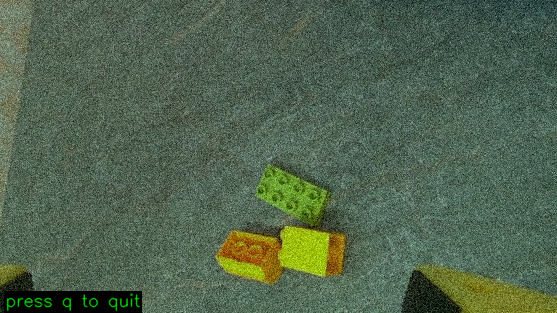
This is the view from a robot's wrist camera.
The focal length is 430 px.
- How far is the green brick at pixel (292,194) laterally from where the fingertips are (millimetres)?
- Right: 64mm
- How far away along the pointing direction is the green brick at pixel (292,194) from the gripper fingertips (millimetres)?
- 234mm
